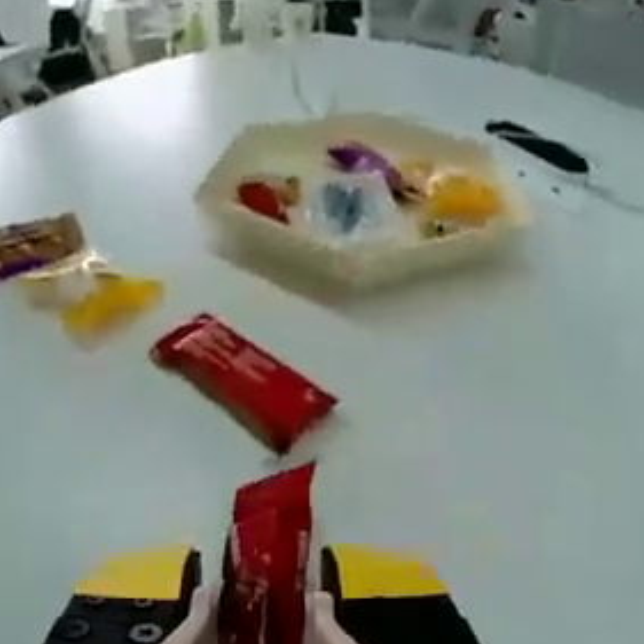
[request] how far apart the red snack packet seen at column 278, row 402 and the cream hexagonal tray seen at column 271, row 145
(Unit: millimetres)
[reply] 244
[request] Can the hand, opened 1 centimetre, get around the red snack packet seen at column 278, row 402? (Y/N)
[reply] N.
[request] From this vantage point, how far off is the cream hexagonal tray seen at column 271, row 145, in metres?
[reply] 0.359
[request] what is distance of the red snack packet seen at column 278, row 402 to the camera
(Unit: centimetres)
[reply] 18.1
